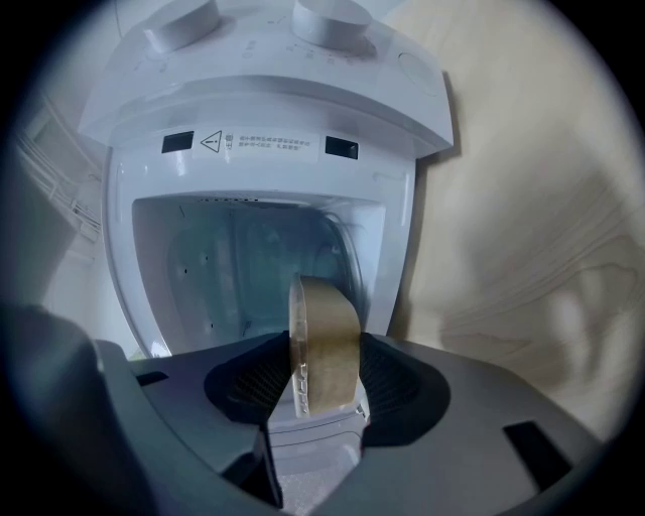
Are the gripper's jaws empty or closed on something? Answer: Closed on an object
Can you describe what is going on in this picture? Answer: A gripper with black finger pads holds a tan object with a rounded edge in front of a white appliance. The appliance has two knobs on top, a warning label and an open cavity with a bluish interior. It stands on a pale surface with a wood-grain look.
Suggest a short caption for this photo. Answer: Gripper holding a tan object by a white appliance
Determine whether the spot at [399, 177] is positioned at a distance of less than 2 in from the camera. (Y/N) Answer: N.
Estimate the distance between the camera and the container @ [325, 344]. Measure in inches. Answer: 3.5 in.
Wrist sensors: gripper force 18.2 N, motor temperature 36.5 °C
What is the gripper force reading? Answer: The gripper force is 18.2 N.
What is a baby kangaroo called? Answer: A joey
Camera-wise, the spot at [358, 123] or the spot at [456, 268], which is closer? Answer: The spot at [358, 123].
